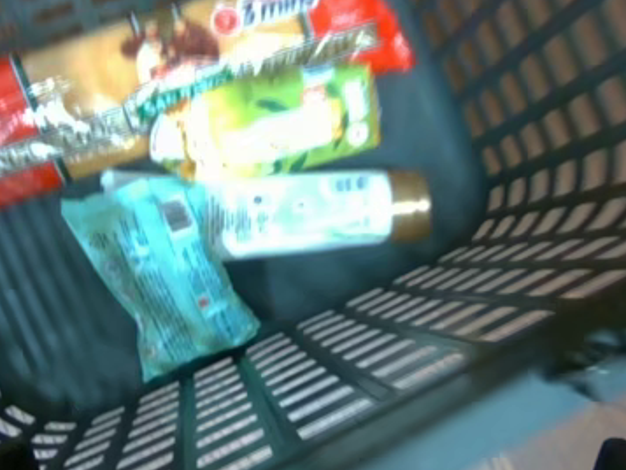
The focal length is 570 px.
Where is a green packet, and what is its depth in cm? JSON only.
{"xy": [134, 223], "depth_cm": 32.1}
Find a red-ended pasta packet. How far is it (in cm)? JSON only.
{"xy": [48, 113], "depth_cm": 33.1}
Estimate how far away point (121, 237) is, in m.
0.32
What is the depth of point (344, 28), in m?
0.37
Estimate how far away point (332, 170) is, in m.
0.36
